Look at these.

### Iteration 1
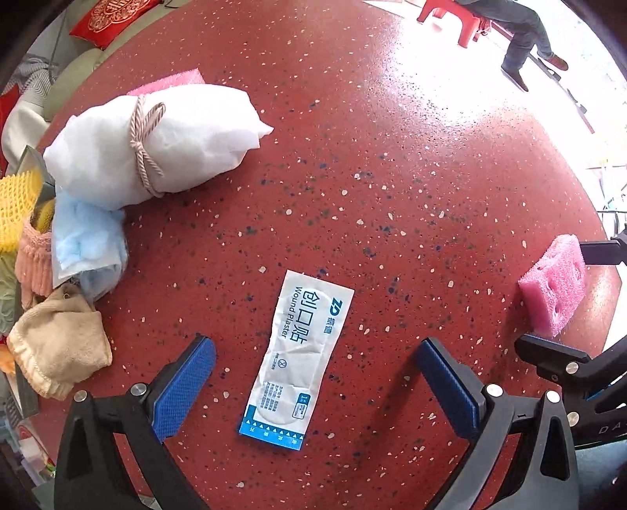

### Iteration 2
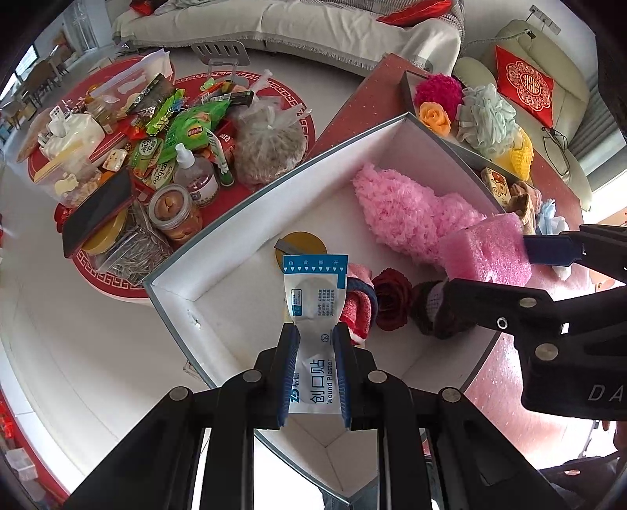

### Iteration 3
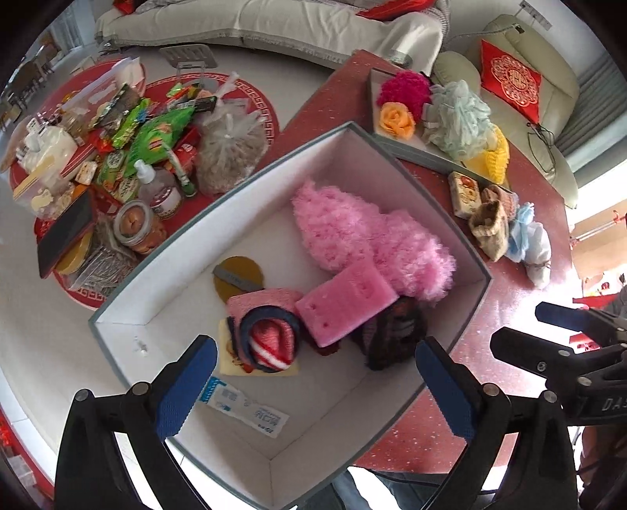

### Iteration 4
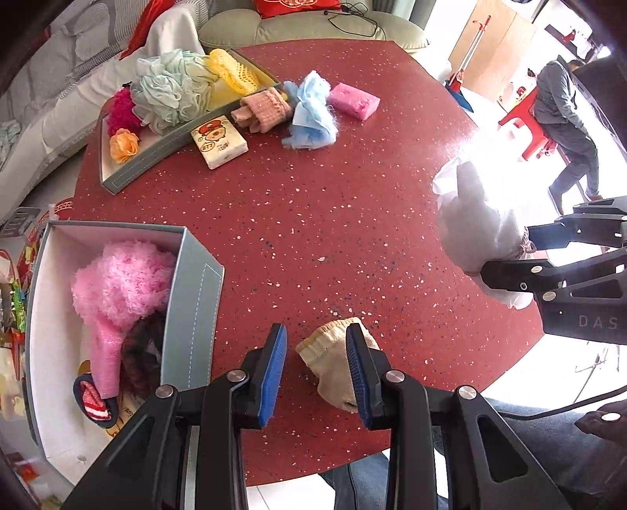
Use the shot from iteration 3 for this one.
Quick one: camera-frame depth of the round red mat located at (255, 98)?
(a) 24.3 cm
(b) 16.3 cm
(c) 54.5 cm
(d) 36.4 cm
c
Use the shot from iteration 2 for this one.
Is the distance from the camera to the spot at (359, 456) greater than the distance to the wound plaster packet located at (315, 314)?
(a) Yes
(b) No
a
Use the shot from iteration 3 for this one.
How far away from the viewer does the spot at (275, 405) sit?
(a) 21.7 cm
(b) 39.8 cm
a
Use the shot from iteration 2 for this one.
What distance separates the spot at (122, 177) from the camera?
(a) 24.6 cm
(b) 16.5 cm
a
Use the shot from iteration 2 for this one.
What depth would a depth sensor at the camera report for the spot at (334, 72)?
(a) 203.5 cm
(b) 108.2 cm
b
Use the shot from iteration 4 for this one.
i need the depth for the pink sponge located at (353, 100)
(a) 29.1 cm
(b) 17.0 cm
a
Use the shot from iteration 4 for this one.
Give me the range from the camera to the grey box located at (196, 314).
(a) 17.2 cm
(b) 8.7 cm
a
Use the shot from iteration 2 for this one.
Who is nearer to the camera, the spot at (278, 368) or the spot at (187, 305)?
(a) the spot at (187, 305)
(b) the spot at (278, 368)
b
